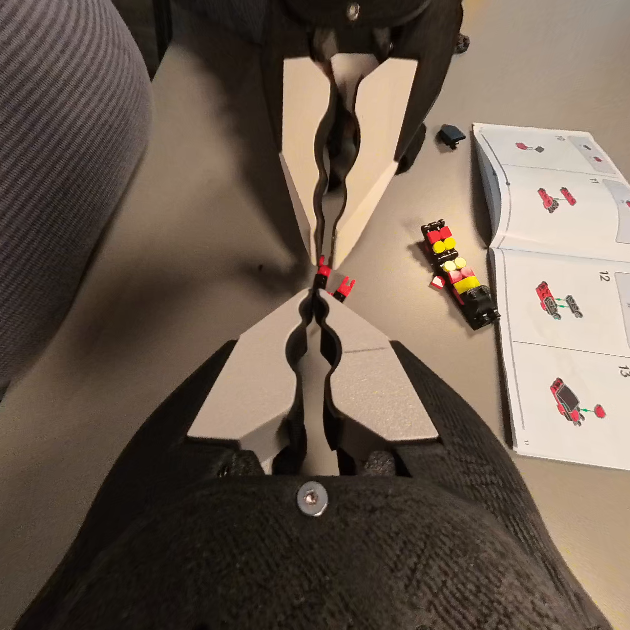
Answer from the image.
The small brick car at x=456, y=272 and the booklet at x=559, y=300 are 71 millimetres apart.
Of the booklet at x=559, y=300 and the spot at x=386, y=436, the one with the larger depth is the booklet at x=559, y=300.
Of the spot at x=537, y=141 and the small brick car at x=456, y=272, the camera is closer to the small brick car at x=456, y=272.
